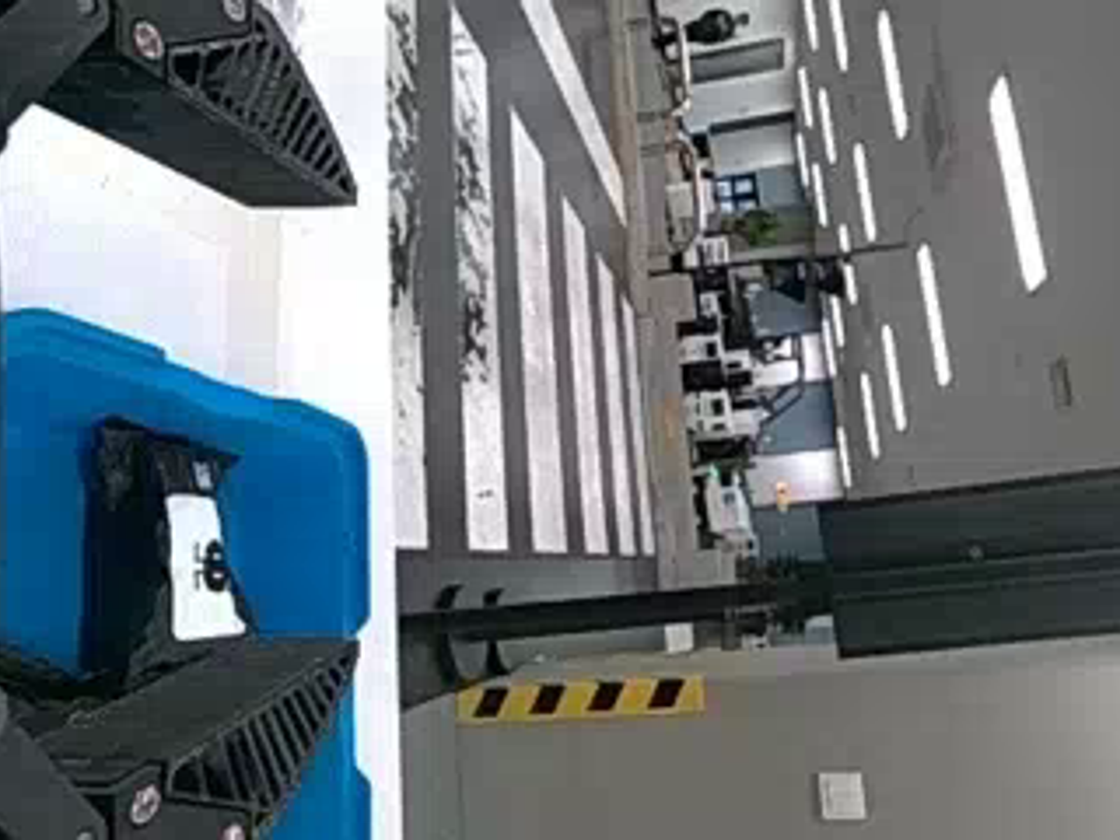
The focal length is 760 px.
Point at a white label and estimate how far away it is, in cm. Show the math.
Location: (204, 610)
Endpoints: (203, 497), (208, 637)
Span in pixels = √((208 − 203)² + (637 − 497)²) = 140 px
Physical span ≈ 6.6 cm
Depth = focal length × physical span / span in pixels = 760 × 6.6 / 140 = 35.8 cm
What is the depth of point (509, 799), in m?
2.349
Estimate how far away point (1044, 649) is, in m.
2.292
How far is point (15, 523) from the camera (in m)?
0.320
